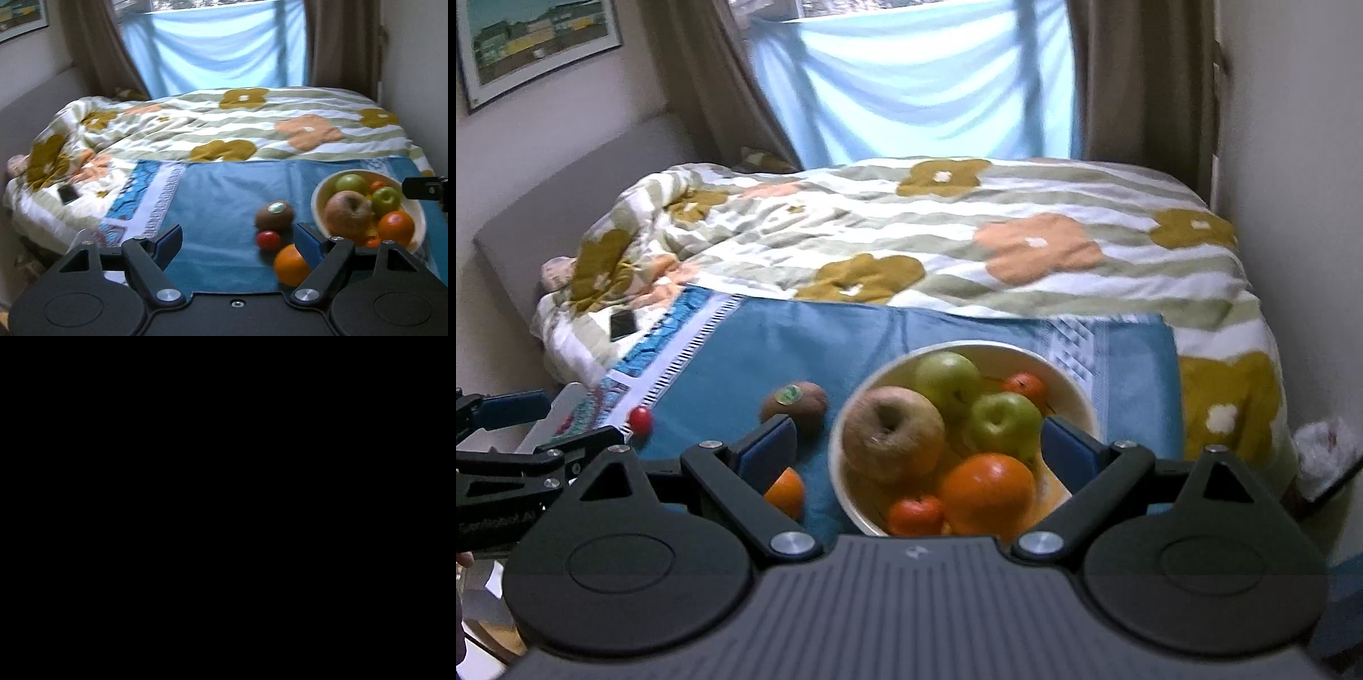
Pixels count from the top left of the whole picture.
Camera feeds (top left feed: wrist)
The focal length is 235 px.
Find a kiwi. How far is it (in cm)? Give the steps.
Location: (274, 215)
Edges: (255, 215), (293, 218)
Span in the image = √((293 − 255)² + (218 − 215)²) = 38 px
Physical span ≈ 6.0 cm
Depth = focal length × physical span / span in the image = 235 × 6.0 / 38 = 37.1 cm
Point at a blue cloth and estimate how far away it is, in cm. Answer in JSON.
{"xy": [223, 195], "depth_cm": 43.8}
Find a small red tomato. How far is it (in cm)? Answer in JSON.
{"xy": [268, 240], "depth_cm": 32.4}
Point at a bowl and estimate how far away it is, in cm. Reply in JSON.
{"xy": [318, 205], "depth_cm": 35.5}
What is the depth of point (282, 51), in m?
1.485
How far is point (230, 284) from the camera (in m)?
0.297
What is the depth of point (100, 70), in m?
1.469
